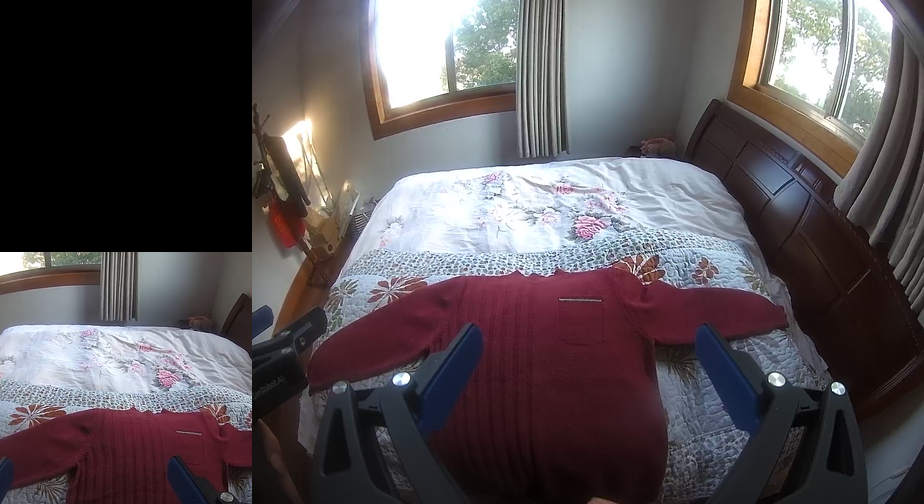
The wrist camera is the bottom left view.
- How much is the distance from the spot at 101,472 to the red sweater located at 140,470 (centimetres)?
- Around 9.2 centimetres, point to point.
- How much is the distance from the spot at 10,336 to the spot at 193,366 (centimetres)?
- Around 133.1 centimetres, point to point.
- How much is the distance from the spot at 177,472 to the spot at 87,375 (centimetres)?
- Around 92.9 centimetres, point to point.
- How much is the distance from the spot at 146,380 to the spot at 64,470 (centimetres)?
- Around 69.1 centimetres, point to point.
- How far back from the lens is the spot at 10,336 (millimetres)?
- Around 1268 millimetres.
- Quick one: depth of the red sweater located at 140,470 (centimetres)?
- I'd say 40.9 centimetres.
